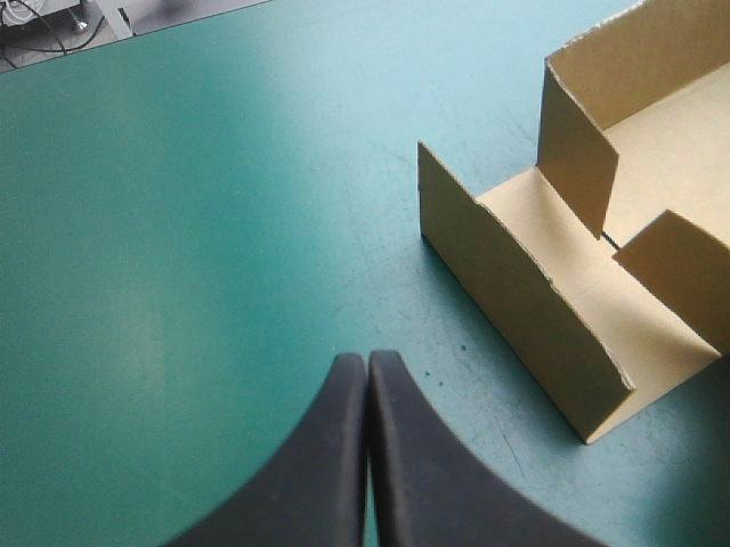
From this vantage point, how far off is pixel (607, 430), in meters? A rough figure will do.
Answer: 0.33 meters
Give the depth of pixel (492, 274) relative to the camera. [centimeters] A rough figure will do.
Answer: 34 centimeters
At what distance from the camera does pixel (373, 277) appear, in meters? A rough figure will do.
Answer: 0.40 meters
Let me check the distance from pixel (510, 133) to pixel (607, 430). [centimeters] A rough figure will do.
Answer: 23 centimeters
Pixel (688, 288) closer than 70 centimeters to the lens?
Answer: yes
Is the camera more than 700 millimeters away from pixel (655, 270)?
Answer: no
